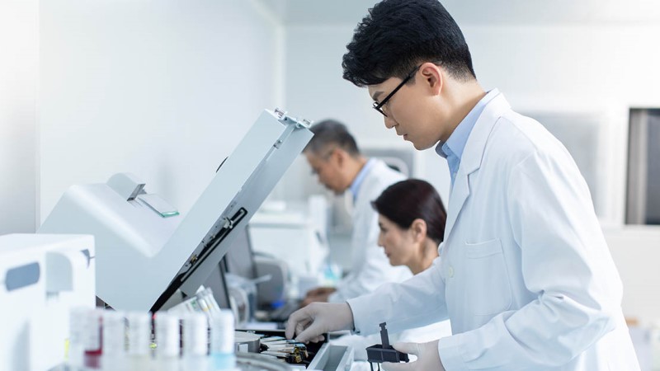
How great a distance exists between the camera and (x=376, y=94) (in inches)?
62.2

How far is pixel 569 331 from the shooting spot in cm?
128

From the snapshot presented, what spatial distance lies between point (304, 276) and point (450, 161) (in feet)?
7.39

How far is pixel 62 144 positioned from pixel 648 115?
5.12 m

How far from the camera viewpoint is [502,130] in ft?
4.89

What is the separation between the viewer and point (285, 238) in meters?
3.85

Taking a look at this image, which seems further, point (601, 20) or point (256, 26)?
point (601, 20)

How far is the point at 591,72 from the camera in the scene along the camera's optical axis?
5449mm

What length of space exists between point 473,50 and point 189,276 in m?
4.32

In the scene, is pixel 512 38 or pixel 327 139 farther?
pixel 512 38

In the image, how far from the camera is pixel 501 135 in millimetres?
1484

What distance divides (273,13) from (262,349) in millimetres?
3908

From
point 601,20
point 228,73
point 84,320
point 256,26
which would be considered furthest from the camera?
point 601,20

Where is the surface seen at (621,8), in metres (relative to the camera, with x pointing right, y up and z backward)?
(2.15, 1.31, -4.83)

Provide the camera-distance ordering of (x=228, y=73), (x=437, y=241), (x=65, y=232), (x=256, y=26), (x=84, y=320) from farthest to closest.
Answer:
(x=256, y=26) > (x=228, y=73) > (x=437, y=241) > (x=65, y=232) > (x=84, y=320)

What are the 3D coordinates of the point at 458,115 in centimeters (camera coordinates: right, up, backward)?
(31, 17, -157)

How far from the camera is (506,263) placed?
4.71 feet

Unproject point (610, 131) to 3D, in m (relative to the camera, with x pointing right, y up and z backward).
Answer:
(2.32, 0.45, -5.43)

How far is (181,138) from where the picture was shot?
2652 mm

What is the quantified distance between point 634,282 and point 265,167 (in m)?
4.77

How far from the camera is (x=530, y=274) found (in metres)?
1.34

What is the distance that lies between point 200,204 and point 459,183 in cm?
63

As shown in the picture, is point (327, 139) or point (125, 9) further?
point (327, 139)
